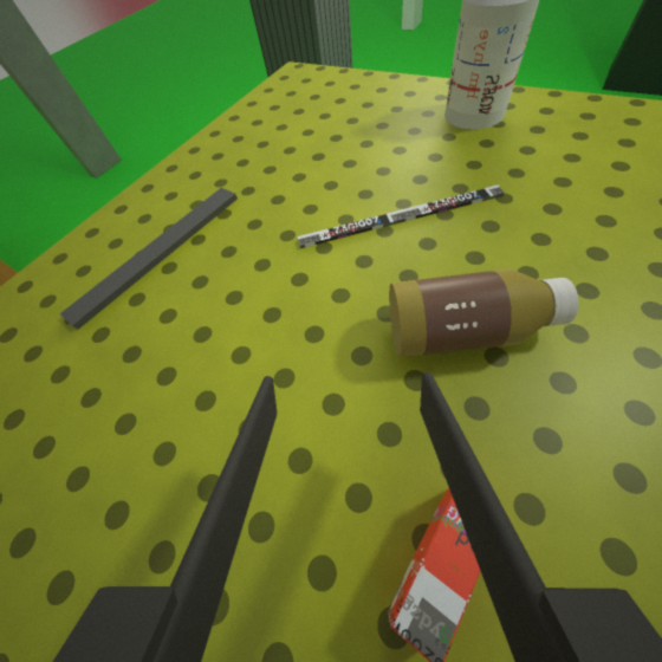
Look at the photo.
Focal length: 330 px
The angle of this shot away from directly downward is 32 deg.
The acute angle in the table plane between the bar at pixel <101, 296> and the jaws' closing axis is 53 deg.
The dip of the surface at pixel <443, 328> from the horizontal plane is 52 deg.
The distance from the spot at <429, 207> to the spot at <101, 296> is 0.306 meters.
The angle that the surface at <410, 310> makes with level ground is 22 deg.
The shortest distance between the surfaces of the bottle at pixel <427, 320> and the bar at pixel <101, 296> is 0.213 meters.
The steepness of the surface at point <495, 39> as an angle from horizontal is 90 deg.
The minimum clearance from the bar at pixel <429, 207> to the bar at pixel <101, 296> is 0.099 meters.
